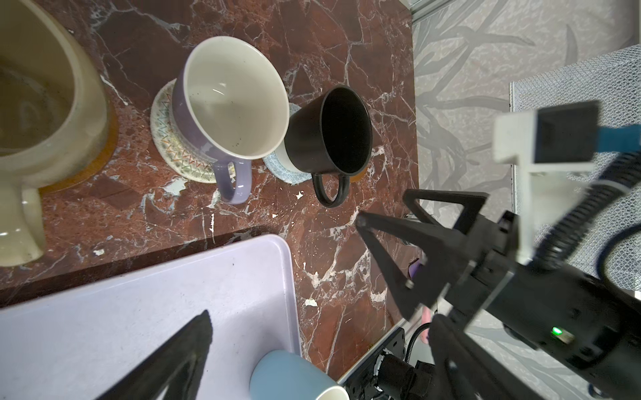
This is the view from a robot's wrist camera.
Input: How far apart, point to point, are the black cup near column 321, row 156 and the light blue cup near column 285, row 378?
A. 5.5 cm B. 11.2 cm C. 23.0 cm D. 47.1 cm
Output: C
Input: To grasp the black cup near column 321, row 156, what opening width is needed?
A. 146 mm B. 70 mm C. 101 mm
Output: C
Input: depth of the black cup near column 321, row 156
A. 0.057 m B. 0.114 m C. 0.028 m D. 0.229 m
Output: D
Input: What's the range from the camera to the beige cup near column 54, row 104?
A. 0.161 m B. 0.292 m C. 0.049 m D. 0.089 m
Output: A
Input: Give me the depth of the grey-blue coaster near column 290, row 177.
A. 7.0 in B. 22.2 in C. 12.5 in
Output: C
